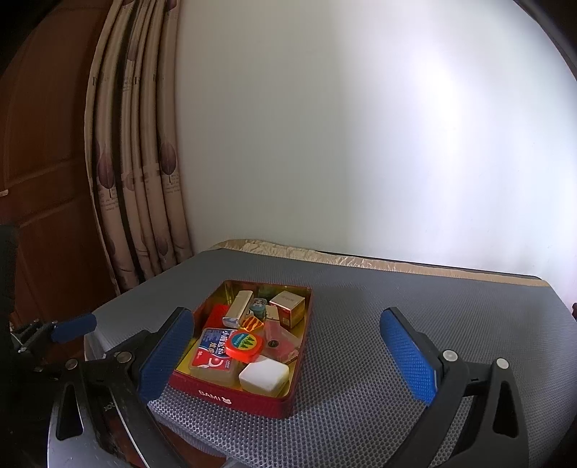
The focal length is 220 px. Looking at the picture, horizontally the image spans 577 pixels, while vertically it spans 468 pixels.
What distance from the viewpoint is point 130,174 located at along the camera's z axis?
0.698 meters

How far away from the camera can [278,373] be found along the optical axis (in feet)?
0.816

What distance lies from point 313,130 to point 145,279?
0.880m

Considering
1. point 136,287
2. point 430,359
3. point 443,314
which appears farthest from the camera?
point 136,287

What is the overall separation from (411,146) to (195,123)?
2.550ft

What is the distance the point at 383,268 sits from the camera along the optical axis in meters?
0.591

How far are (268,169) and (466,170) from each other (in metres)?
0.607

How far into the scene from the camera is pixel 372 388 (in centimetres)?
26.6

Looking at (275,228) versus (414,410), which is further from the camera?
(275,228)

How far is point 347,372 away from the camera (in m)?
0.299

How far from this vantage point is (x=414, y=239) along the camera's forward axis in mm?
565

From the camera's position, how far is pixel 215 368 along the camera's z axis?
0.250m

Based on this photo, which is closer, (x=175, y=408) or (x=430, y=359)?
(x=430, y=359)

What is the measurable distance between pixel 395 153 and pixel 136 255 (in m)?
1.005

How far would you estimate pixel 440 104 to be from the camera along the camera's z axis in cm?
37.9

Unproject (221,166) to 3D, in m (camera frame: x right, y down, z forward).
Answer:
(-0.227, -0.327, 0.756)

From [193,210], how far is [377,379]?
0.903 metres

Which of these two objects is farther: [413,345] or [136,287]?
[136,287]

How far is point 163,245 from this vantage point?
881 millimetres

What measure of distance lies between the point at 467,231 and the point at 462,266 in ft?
0.355

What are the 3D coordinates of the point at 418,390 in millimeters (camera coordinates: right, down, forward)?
(53, 54, 64)

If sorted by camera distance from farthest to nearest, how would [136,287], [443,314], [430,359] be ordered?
1. [136,287]
2. [443,314]
3. [430,359]

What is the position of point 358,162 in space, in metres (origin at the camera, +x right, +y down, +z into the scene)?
(0.209, -0.256, 0.554)
